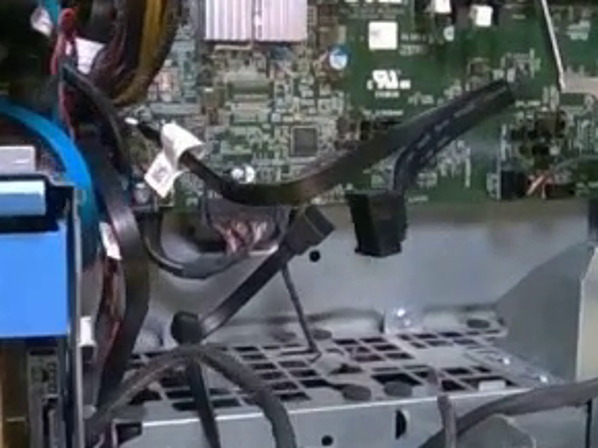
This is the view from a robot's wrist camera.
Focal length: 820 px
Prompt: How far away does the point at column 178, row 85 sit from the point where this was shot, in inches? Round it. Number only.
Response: 13

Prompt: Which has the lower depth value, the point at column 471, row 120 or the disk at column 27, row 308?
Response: disk at column 27, row 308

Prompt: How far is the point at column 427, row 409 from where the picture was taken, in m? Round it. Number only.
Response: 0.30

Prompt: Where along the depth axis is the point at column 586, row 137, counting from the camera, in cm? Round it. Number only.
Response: 41

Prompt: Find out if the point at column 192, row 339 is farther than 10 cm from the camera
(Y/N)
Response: Y

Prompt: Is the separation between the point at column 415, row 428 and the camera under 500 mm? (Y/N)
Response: Y

